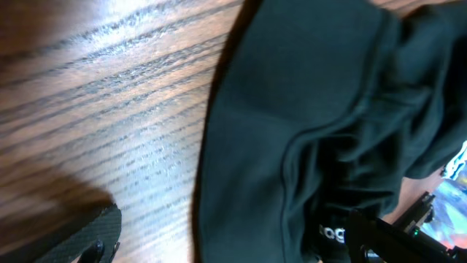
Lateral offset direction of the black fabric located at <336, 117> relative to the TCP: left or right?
Looks like right.
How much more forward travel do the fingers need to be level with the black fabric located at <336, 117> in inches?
It's 1.8 inches.
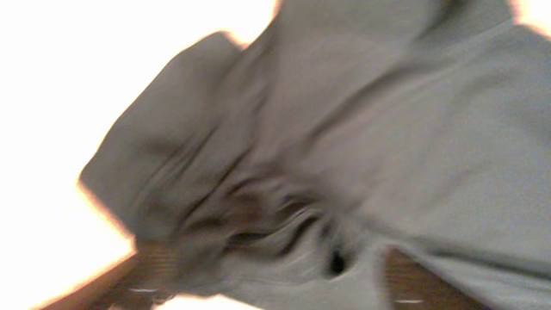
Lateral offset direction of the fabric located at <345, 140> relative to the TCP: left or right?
Looks like right.
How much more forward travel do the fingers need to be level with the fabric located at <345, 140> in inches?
It's 5.9 inches.
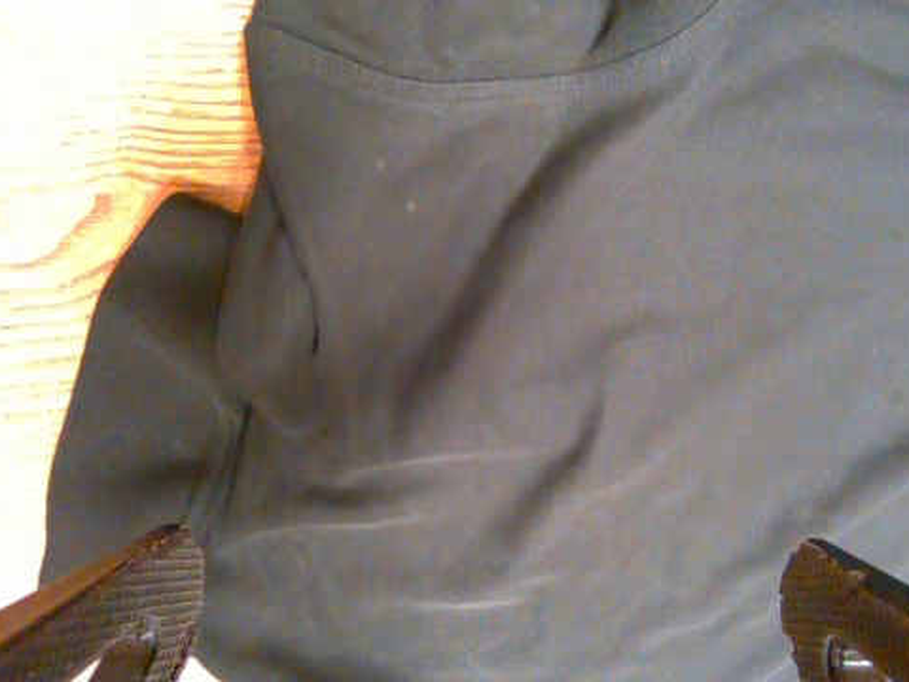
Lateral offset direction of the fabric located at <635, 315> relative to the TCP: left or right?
Looks like right.
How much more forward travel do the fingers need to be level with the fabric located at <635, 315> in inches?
It's 6.7 inches.
